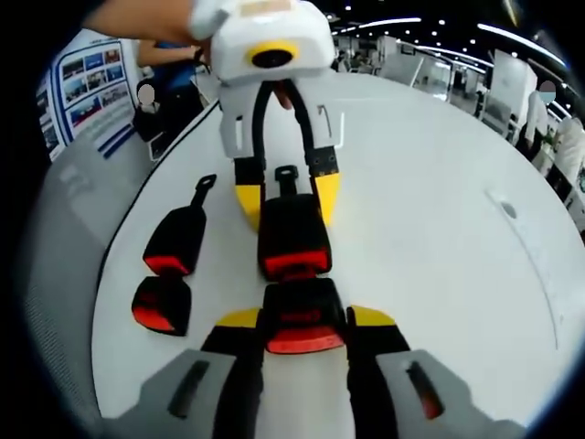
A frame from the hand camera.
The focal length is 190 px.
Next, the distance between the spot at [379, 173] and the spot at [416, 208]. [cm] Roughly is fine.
7 centimetres
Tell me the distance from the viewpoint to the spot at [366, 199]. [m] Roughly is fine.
0.20 metres
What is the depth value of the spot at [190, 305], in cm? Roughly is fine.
13 centimetres
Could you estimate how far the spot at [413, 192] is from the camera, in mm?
199 millimetres
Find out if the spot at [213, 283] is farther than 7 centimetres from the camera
yep
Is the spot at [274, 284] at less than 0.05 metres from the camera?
nope
